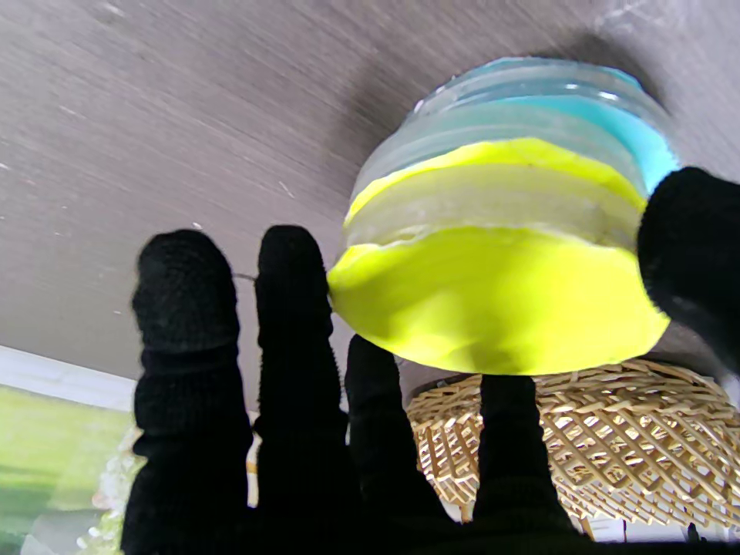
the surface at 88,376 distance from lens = 49.8 cm
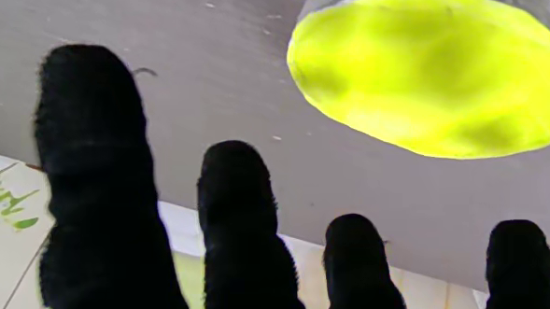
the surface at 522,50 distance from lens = 12.0 cm
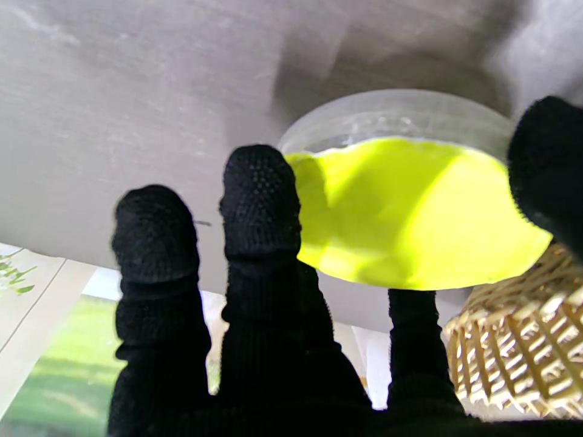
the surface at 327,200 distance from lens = 10.4 cm
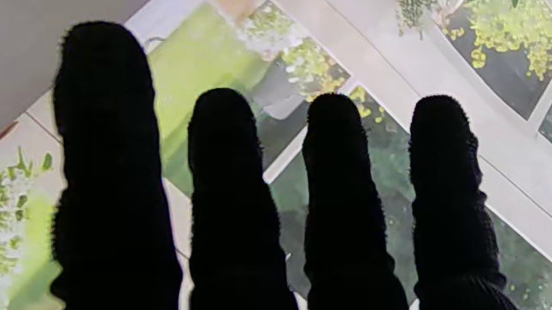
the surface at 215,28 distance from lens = 50.5 cm
